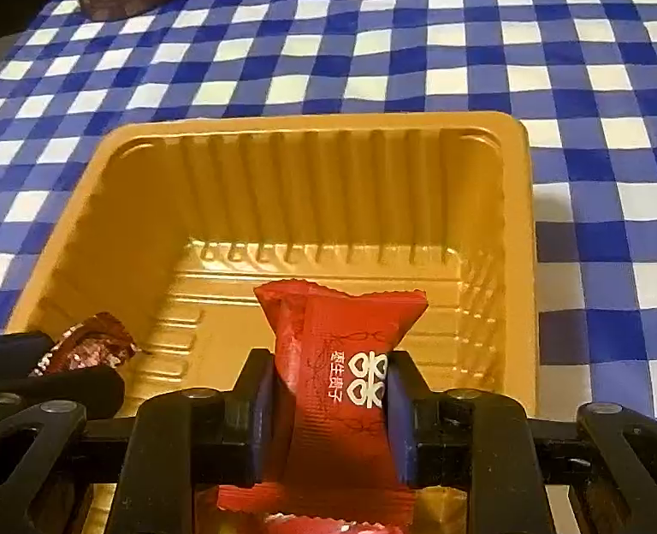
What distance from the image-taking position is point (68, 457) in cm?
7.9

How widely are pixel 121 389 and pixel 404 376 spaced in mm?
104

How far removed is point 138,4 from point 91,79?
103 mm

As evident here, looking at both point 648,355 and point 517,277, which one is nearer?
point 517,277

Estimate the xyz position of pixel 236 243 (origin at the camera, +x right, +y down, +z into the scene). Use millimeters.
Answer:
(-50, -13, 348)

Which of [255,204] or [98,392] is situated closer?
[98,392]

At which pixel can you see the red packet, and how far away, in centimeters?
[340, 375], 13.7 centimeters

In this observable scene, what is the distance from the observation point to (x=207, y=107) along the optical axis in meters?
0.44

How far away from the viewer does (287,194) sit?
1.057ft

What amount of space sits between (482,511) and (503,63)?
39.0 cm

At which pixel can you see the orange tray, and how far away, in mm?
[515, 221], 243 mm

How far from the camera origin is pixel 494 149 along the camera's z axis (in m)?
0.27

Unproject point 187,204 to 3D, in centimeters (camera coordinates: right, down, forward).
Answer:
(-7.6, -3.3, 33.9)

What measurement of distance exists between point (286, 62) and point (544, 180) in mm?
216

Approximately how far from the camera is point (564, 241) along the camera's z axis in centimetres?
30.9

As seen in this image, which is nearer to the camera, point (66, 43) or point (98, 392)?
point (98, 392)

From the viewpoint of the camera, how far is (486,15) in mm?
443

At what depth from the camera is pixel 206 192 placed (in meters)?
0.33

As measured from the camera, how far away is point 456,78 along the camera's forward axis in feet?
1.33
